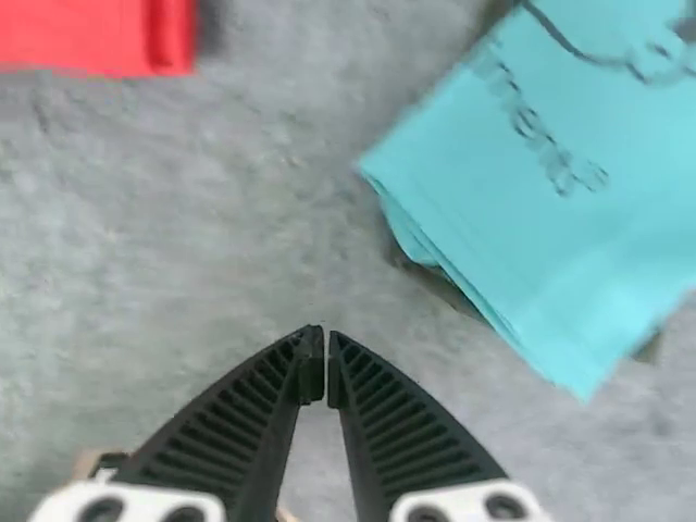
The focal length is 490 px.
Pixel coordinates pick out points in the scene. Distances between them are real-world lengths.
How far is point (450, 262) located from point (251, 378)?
0.382ft

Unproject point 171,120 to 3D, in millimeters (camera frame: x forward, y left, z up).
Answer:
(231, 88, 67)

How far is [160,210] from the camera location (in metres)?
0.24

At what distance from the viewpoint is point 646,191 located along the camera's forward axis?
224mm

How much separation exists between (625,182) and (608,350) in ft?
0.25

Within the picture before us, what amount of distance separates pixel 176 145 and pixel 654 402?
0.998 ft

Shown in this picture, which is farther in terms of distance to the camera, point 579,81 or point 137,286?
point 137,286

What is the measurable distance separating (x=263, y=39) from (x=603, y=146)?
0.16 m

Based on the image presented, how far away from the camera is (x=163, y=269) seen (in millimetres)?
244

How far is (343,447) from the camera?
276 mm

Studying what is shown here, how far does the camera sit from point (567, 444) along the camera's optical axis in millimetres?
293

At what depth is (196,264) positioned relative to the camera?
24.6 cm

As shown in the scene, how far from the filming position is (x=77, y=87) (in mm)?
223

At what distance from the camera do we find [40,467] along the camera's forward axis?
25.8 cm

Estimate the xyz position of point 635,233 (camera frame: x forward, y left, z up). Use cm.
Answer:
(22.1, -12.4, 1.3)

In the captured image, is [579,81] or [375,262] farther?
[375,262]

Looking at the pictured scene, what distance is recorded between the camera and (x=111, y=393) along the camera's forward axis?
0.833ft

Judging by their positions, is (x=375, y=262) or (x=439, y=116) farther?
(x=375, y=262)

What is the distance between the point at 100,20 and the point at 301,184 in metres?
0.11

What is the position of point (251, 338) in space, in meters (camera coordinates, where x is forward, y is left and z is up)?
(0.257, 0.056, -0.040)

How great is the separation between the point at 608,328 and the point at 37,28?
0.891 feet
